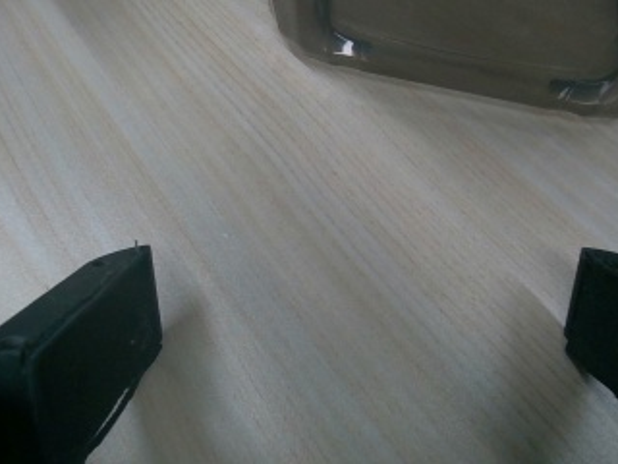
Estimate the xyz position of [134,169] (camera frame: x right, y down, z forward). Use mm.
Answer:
(-49, -18, 120)

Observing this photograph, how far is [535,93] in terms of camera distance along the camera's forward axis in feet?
0.401

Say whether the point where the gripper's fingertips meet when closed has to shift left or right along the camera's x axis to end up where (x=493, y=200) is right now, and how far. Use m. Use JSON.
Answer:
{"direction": "right", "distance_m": 0.037}

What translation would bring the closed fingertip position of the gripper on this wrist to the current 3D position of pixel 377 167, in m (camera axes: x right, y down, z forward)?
(0.007, -0.025, 0.006)

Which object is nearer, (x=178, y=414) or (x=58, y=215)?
(x=178, y=414)

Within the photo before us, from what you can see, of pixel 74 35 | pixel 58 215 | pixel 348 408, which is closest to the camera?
pixel 348 408

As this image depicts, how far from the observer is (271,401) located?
0.303ft

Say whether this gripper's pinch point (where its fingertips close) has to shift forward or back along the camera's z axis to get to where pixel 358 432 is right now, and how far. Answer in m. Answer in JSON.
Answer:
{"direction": "back", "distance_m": 0.023}

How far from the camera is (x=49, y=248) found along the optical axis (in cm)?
11.0

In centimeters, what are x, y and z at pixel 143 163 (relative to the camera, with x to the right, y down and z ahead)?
(-4.7, -2.0, 12.1)

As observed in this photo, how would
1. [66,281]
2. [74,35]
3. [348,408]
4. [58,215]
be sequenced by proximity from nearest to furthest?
[66,281] → [348,408] → [58,215] → [74,35]

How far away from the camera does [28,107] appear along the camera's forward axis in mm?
132

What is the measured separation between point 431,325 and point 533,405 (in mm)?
27

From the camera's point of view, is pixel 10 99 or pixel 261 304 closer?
pixel 261 304

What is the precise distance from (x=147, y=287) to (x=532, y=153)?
0.353 feet

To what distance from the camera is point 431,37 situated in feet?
0.415

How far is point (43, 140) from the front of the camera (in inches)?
4.95

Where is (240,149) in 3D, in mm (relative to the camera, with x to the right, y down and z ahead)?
(-20, -24, 122)

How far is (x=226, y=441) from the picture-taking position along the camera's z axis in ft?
0.292

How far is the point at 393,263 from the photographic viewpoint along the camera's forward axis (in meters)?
0.105

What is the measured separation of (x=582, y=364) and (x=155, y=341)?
3.65 inches

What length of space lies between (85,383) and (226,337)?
0.130 ft

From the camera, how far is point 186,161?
0.397 feet

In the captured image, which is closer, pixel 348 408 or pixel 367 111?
pixel 348 408

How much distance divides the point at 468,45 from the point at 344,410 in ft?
0.364

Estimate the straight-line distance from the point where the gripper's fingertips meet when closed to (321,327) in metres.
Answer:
0.023

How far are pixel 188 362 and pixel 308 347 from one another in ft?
0.090
